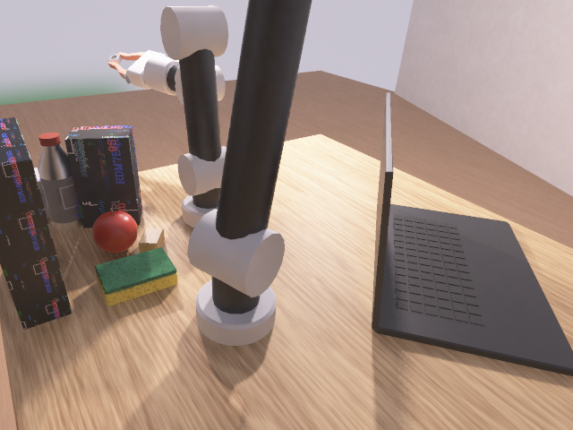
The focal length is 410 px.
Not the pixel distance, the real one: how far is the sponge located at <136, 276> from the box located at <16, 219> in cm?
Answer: 17.4 cm
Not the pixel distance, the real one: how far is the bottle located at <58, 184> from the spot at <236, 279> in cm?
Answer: 39.2 cm
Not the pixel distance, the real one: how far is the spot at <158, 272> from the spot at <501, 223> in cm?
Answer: 62.6 cm
